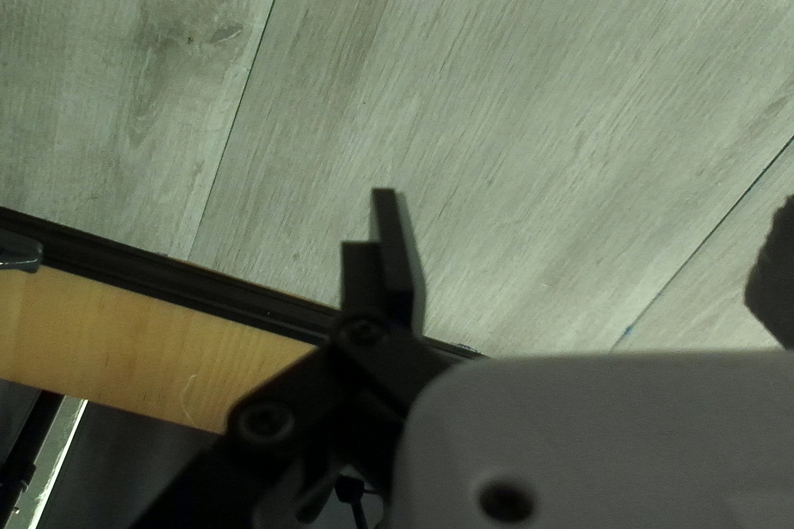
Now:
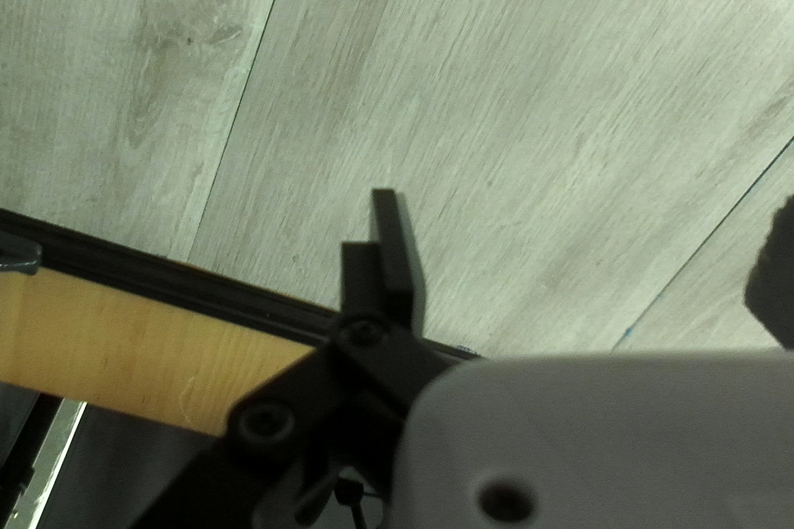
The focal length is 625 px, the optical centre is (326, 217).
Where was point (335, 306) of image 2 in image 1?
[336, 305]
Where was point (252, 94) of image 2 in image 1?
[252, 93]
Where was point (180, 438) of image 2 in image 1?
[181, 435]
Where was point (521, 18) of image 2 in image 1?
[521, 17]
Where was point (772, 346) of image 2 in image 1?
[772, 345]
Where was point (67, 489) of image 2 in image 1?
[68, 487]
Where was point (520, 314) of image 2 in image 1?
[520, 312]
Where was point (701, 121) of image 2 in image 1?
[701, 120]
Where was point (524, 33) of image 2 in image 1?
[525, 32]
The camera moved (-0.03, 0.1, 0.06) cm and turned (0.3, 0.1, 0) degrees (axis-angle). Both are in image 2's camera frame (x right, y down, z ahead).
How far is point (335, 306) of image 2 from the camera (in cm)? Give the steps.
Same point in image 1: (336, 305)
Lens distortion: small
With the camera's turn undone = (336, 305) rotated by (-0.3, -0.1, 0) degrees = (335, 308)
Disparity in y = 308 - 306 = 2 px, too small to triangulate
Depth by eye ≈ 43.4 cm
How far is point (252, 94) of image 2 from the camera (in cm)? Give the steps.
Same point in image 1: (252, 93)
Lens distortion: small
With the camera's turn undone = (252, 93) rotated by (-0.3, -0.1, 0) degrees = (251, 96)
Disparity in y = 96 - 94 = 2 px, too small to triangulate
Depth by eye ≈ 35.2 cm
